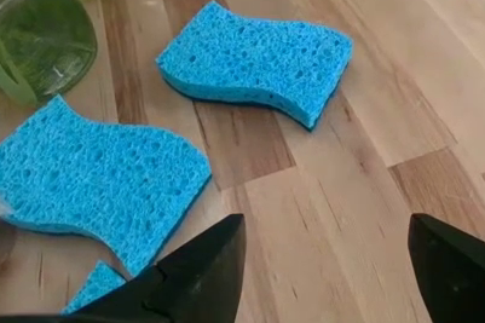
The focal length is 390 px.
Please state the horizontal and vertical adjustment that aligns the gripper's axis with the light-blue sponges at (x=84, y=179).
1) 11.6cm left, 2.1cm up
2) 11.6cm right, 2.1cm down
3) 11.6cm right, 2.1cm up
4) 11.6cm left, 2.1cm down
4
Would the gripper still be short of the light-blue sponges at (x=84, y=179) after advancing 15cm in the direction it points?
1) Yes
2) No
2
